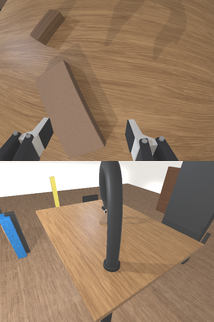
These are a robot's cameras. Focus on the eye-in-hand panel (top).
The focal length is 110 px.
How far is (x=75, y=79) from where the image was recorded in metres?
0.180

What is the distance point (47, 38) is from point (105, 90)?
15.5 centimetres

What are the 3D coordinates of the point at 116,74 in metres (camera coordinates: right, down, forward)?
(0.015, -0.009, 0.176)

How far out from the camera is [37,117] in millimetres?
175

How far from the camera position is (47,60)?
0.629ft

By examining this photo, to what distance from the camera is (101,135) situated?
154 mm

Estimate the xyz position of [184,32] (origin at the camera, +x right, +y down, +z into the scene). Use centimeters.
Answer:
(15.9, -9.8, 17.8)

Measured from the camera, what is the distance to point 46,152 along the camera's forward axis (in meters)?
0.163

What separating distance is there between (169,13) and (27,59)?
12.81 inches

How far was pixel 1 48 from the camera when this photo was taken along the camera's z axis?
22.0 cm

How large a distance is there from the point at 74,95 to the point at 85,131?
54mm

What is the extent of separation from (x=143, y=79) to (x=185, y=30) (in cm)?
14.9

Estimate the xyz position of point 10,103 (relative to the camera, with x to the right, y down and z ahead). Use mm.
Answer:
(-222, 52, 186)

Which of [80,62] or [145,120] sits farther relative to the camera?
[80,62]

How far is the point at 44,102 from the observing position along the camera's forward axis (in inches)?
6.15

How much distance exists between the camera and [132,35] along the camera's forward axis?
0.605 feet

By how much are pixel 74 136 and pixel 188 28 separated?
0.969ft

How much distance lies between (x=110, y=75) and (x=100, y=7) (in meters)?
0.147

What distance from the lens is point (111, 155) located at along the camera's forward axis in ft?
0.508
